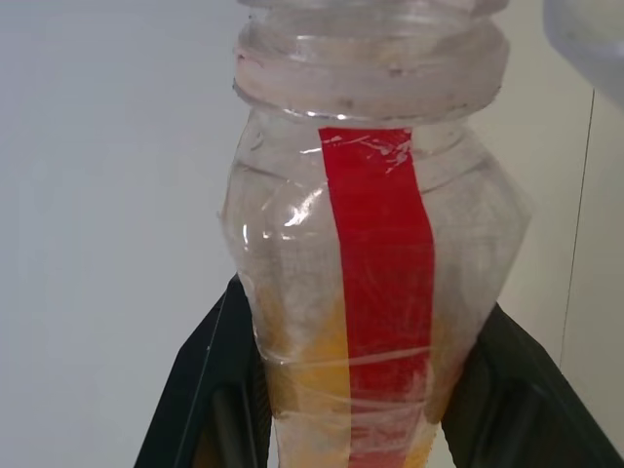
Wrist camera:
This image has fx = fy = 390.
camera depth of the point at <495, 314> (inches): 3
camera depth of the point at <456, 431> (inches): 3
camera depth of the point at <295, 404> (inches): 3
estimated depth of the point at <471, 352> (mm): 66
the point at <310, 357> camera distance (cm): 6
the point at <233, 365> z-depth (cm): 6
